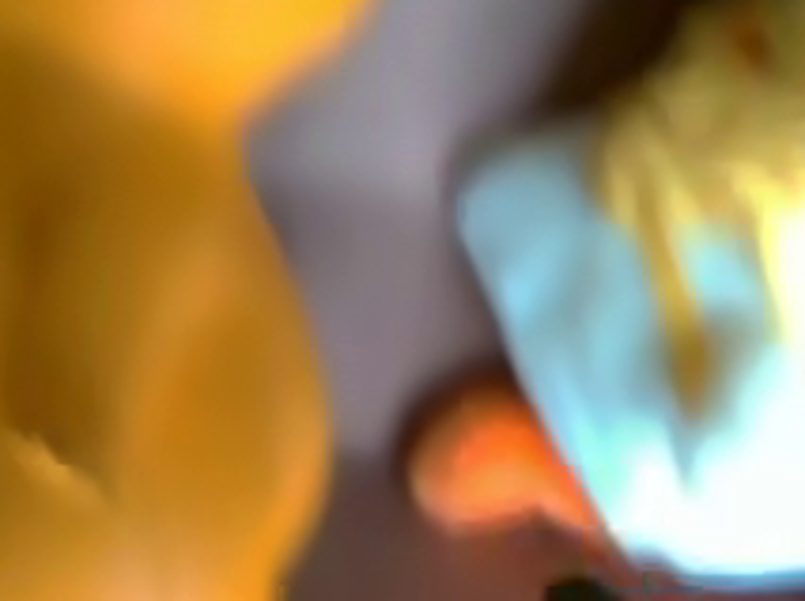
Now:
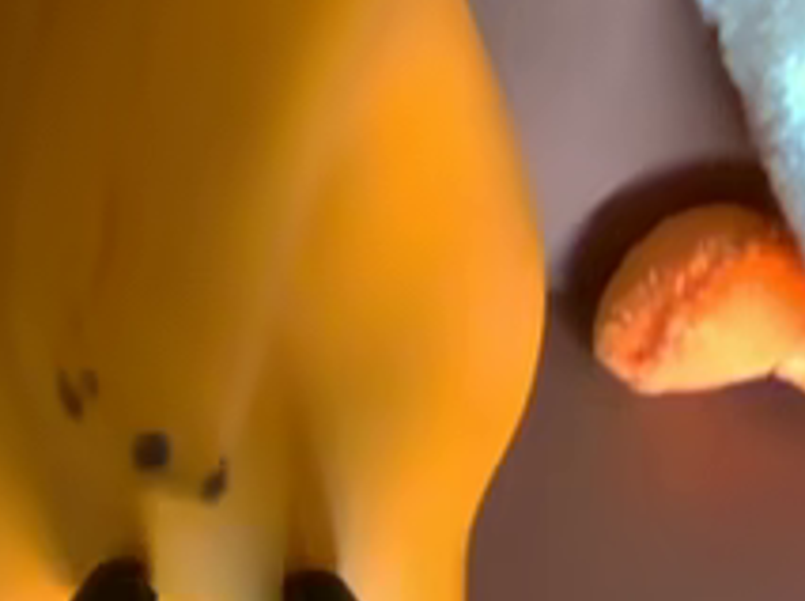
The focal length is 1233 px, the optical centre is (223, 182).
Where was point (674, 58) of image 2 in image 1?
[450, 279]
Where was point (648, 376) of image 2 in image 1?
[448, 510]
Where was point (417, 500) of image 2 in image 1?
[231, 540]
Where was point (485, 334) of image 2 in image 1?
[274, 438]
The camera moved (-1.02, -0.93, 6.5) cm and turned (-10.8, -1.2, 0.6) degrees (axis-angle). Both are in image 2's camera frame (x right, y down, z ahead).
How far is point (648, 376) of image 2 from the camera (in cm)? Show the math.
Match in image 1: (448, 510)
Lens distortion: small
Corrected for the turn = (448, 510) rotated by (10.8, 1.2, -0.6) degrees = (470, 269)
Disparity in x = 470 - 648 = -178 px
Pixels from centre = 470 - 223 = 247 px
Depth = (focal length × move right - pixels from centre × move ahead) / disparity = (1233 × (-1.02) - 247 × 6.5) / (-178) = (-1257.66 - 1605.5) / (-178) = -2863.16 / (-178) = 16.1 cm
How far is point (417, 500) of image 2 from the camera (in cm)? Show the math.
Match in image 1: (231, 540)
Lens distortion: small
Corrected for the turn = (231, 540) rotated by (10.8, 1.2, -0.6) degrees = (259, 298)
Disparity in y = 298 - 500 = -202 px
Pixels from centre = 298 - 182 = 116 px
Depth = (focal length × move down - pixels from centre × move ahead) / disparity = (1233 × (-0.93) - 116 × 6.5) / (-202) = (-1146.69 - 754) / (-202) = -1900.69 / (-202) = 9.4 cm
